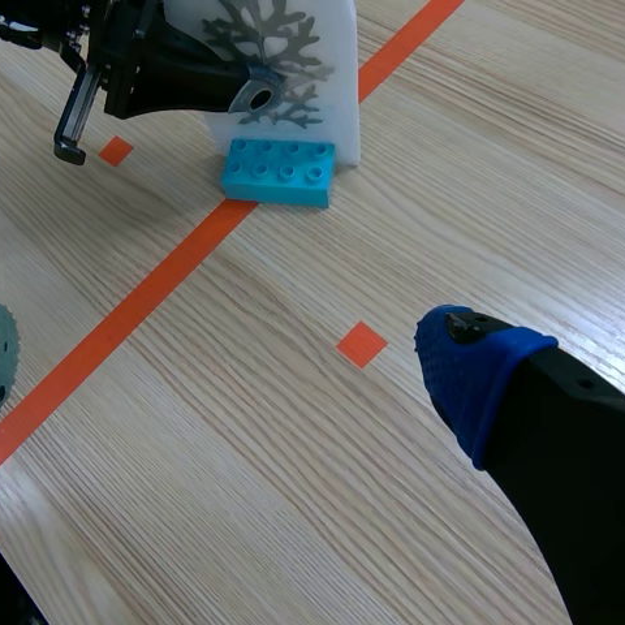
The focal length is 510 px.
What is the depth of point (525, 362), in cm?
8.3
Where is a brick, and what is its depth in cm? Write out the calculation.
Pixel: (279, 171)
Edge pixels: (225, 166), (332, 175)
Size in the image = √((332 - 225)² + (175 - 166)²) = 107 px
True size ≈ 6.6 cm
Depth = focal length × true size / size in the image = 510 × 6.6 / 107 = 31.5 cm
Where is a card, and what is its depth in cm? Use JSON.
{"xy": [296, 39], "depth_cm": 24.1}
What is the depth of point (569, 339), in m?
0.264
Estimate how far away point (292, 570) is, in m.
0.243
